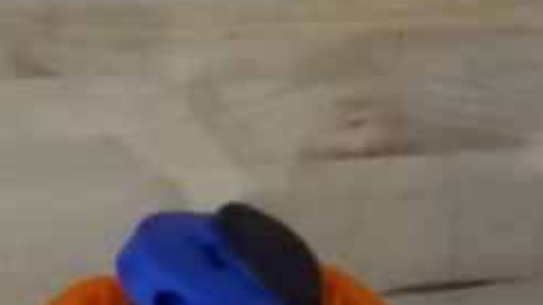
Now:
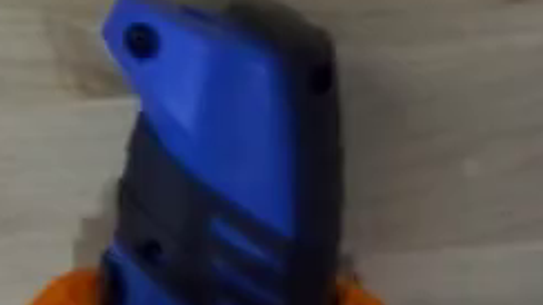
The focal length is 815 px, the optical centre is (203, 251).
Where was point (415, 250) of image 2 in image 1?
[191, 170]
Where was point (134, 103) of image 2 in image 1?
[44, 82]
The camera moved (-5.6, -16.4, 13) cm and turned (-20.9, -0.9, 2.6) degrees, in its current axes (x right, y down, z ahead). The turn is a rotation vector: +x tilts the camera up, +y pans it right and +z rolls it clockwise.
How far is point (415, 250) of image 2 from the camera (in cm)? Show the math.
Same point in image 1: (191, 170)
Lens distortion: small
With the camera's turn undone = (191, 170) rotated by (20.9, 0.9, -2.6) degrees = (192, -156)
Parallax in y = -156 - 250 = -406 px
Pixels from centre = -156 - 251 = -407 px
Depth = (focal length × move down - pixels from centre × move ahead) / parallax = (815 × (-16.4) - (-407) × 13) / (-406) = (-13366 - (-5291)) / (-406) = -8075 / (-406) = 19.9 cm
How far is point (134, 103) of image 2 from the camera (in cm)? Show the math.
Same point in image 1: (44, 82)
Lens distortion: small
With the camera's turn undone = (44, 82) rotated by (20.9, 0.9, -2.6) degrees = (17, -260)
Parallax in y = -260 - 103 = -363 px
Pixels from centre = -260 - 251 = -511 px
Depth = (focal length × move down - pixels from centre × move ahead) / parallax = (815 × (-16.4) - (-511) × 13) / (-363) = (-13366 - (-6643)) / (-363) = -6723 / (-363) = 18.5 cm
